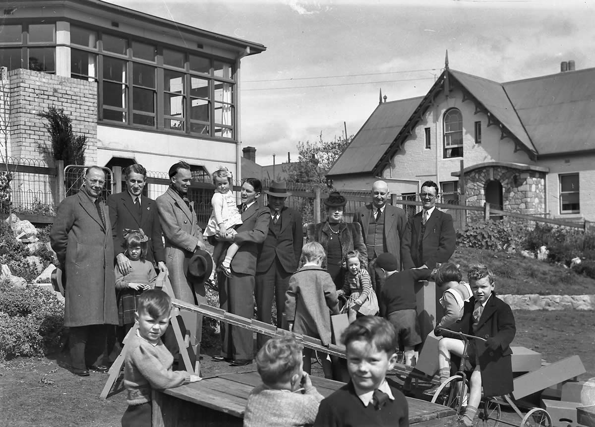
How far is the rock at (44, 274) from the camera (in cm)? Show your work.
Edge pixels: (53, 264), (35, 283)
Real size: about 36.3 cm
Apparent size = sqrt((53 - 35)^2 + (283 - 264)^2) = 26 px
Focal length: about 670 px
Depth = focal length * real size / apparent size = 670 * 36.3 / 26 = 935.4 cm
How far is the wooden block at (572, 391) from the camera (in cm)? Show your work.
Edge pixels: (560, 389), (582, 389)
Real size: about 18.8 cm
Apparent size = 582 - 560 = 22 px
Depth = focal length * real size / apparent size = 670 * 18.8 / 22 = 572.5 cm
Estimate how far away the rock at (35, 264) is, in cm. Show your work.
Edge pixels: (27, 256), (42, 270)
Real size: about 32.3 cm
Apparent size = sqrt((42 - 27)^2 + (270 - 256)^2) = 21 px
Depth = focal length * real size / apparent size = 670 * 32.3 / 21 = 1030.5 cm
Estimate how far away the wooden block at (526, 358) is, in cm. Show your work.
Edge pixels: (511, 359), (541, 359)
Real size: about 28.6 cm
Apparent size = 541 - 511 = 30 px
Depth = focal length * real size / apparent size = 670 * 28.6 / 30 = 638.7 cm
